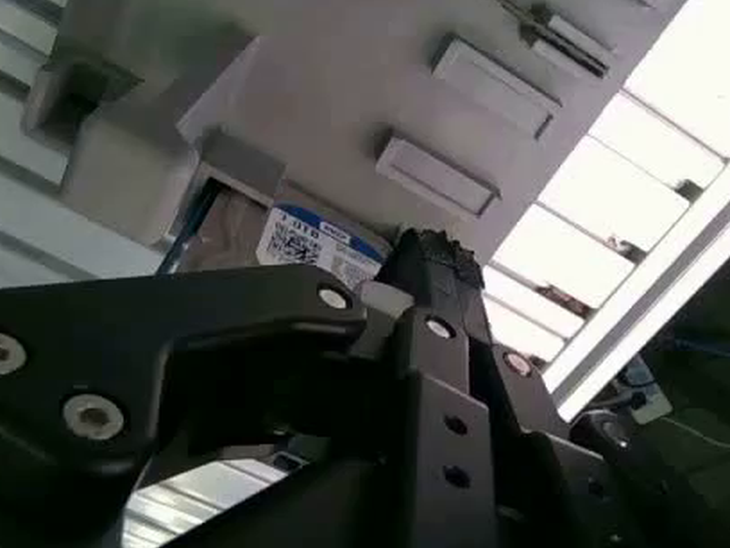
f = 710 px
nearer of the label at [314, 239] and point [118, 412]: point [118, 412]
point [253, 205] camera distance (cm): 30
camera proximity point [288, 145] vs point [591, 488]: point [591, 488]
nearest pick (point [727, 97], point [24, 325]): point [24, 325]
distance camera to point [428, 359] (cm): 11
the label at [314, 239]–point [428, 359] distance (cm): 20
